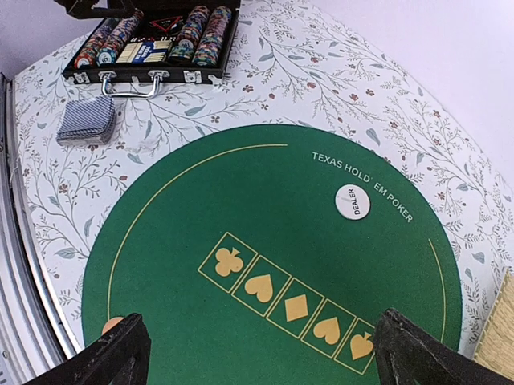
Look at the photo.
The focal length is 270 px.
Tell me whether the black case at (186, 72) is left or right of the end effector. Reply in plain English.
For the black case, it's left.
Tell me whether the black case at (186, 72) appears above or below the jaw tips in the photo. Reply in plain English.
The black case at (186, 72) appears above the jaw tips in the photo.
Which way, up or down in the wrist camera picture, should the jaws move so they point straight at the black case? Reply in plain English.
Up, in the camera frame.
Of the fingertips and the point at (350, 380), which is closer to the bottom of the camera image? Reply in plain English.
The point at (350, 380) is closer to the bottom edge than the fingertips.
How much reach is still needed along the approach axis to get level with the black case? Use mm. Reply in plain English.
The black case: 353 mm.
